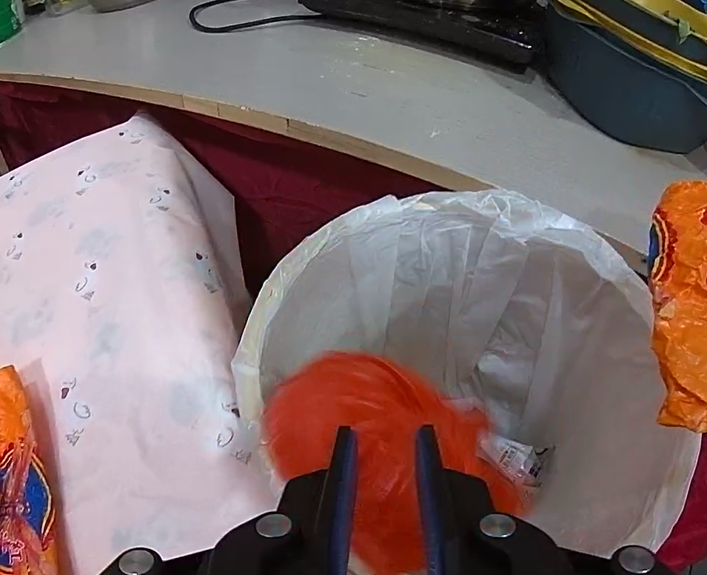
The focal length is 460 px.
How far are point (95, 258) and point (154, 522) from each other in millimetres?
181

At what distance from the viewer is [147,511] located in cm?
17.8

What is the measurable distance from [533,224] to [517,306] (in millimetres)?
74

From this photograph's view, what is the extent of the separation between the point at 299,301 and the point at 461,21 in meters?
0.35

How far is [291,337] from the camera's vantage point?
0.26m

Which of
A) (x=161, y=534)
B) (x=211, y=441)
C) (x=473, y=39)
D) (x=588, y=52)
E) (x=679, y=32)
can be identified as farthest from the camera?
(x=473, y=39)

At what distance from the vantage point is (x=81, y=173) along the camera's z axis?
333 mm

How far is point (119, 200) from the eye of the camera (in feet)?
1.02

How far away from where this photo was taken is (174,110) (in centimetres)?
39.9

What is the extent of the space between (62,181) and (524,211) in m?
0.37

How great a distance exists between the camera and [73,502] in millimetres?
177

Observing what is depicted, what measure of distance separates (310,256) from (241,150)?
32.9 cm

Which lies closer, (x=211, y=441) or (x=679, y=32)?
(x=211, y=441)

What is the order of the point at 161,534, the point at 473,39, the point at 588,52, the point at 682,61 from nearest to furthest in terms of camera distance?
the point at 161,534 < the point at 682,61 < the point at 588,52 < the point at 473,39

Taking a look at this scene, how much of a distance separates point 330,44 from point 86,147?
0.885ft

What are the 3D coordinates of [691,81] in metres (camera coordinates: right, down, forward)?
(0.276, -0.180, 0.274)

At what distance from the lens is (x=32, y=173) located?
1.118 ft

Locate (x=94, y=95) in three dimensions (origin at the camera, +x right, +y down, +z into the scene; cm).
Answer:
(-32.6, -24.4, 46.8)

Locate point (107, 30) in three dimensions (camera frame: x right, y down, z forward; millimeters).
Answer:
(-362, -377, 517)

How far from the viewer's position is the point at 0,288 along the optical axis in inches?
10.19

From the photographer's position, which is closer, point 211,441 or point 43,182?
point 211,441

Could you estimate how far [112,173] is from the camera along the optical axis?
1.093 ft
